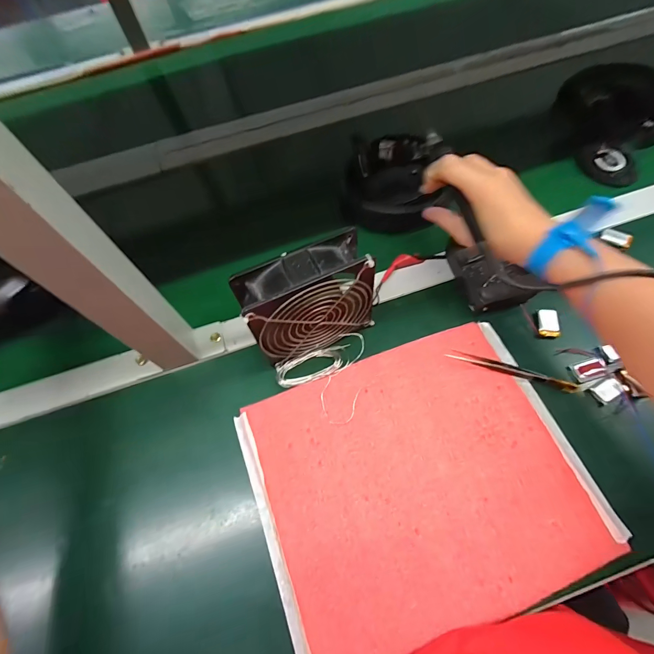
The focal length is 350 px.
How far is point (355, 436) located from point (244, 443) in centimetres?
10.7

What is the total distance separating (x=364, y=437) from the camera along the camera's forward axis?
324 mm

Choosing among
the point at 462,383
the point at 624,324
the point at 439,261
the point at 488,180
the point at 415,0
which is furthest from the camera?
the point at 415,0

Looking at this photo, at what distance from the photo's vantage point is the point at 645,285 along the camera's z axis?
254 millimetres

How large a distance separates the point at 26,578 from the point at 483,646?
0.43 meters

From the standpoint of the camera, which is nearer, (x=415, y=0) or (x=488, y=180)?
(x=488, y=180)

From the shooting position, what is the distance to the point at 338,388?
346mm

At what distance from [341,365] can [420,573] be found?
186 millimetres

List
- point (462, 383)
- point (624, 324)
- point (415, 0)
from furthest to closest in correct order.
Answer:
point (415, 0) > point (462, 383) > point (624, 324)

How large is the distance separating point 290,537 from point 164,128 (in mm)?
900

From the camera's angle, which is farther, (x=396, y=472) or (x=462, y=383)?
(x=462, y=383)

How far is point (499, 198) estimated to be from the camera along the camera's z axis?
0.31 m

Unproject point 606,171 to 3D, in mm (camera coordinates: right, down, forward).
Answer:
(376, -210, 466)

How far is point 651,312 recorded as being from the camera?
0.828 ft

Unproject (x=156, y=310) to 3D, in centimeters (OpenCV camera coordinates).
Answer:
(-15.2, -1.5, 30.9)

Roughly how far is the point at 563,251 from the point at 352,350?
8.07 inches

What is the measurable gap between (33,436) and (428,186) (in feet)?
1.62

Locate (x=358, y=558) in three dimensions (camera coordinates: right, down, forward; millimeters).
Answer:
(26, 189, 282)

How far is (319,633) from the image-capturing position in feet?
0.85

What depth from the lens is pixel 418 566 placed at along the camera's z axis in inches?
10.89

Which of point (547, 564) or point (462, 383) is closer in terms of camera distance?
point (547, 564)

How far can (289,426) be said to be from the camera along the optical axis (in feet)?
1.09

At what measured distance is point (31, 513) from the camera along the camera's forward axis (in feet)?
1.20
